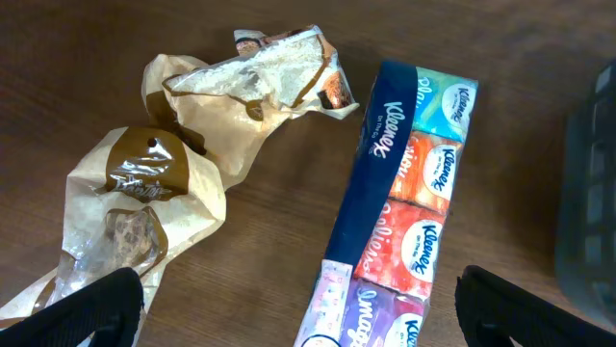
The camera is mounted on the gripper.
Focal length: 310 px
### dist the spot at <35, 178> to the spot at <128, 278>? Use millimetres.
264 mm

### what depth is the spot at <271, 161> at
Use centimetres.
27.3 cm

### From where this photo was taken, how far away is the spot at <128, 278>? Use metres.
0.087 m

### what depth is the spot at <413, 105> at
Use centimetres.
21.7 cm

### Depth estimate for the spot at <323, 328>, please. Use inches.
7.0 in

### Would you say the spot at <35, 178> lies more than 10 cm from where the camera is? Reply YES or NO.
YES

